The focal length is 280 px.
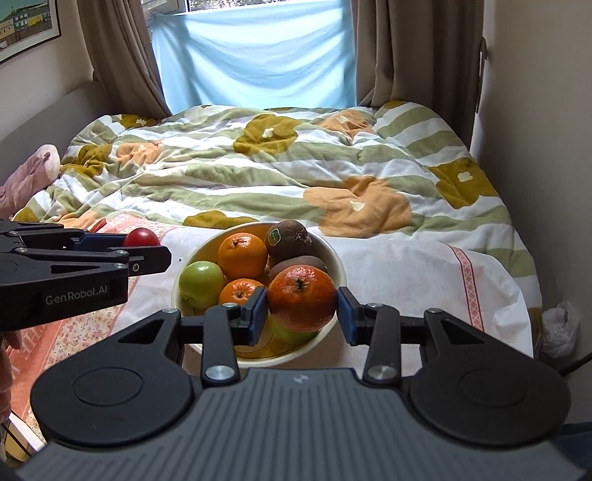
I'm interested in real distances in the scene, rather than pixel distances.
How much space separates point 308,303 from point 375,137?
0.920 metres

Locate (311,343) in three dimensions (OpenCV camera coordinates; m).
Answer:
(0.011, 0.106, 0.240)

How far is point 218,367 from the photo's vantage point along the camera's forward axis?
6.0 cm

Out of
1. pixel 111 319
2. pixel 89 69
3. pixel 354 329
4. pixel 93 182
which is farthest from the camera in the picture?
pixel 89 69

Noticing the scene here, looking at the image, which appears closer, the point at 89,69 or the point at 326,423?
the point at 326,423

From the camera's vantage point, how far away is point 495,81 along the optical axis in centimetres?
82.9

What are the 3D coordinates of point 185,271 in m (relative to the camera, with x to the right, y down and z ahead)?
(-0.127, 0.048, 0.288)

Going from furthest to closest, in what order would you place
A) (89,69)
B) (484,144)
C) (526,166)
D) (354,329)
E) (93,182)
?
(89,69) > (484,144) > (93,182) > (526,166) > (354,329)

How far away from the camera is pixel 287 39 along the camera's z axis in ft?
3.888

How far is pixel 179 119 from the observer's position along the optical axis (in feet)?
4.208

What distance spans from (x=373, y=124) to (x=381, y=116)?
0.055 meters

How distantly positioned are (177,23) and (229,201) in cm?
125.6

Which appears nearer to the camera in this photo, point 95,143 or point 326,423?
point 326,423

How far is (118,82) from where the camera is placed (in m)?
1.205

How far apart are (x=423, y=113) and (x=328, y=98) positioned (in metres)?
0.607

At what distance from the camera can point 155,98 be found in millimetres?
1325

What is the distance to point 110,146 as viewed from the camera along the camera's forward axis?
98.1 centimetres

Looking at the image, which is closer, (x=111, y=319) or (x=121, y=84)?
(x=111, y=319)

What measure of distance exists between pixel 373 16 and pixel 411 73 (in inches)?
11.44

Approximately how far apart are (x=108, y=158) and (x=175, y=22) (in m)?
0.901

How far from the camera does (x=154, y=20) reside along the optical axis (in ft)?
3.587

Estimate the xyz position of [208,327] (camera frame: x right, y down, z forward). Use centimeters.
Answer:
(-2.9, 3.2, 8.2)

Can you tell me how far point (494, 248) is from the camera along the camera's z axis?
0.507 meters
